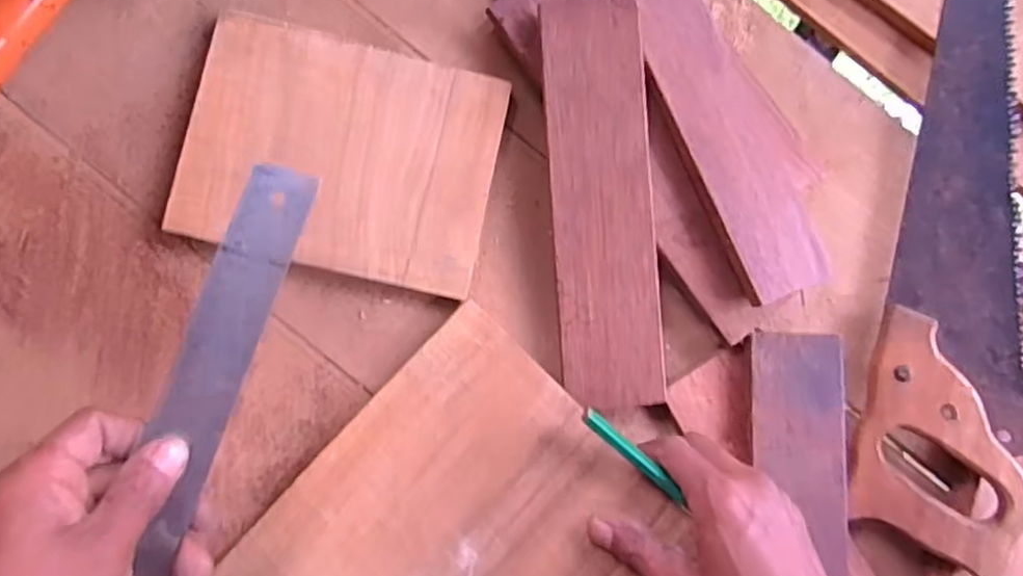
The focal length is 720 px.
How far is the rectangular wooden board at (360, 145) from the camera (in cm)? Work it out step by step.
Endpoints: (188, 119), (490, 192)
True size ≈ 19.9 cm
Size in the image = √((490 - 188)² + (192 - 119)²) = 311 px
Distance from the camera = focal length · true size / size in the image = 720 · 19.9 / 311 = 46.1 cm
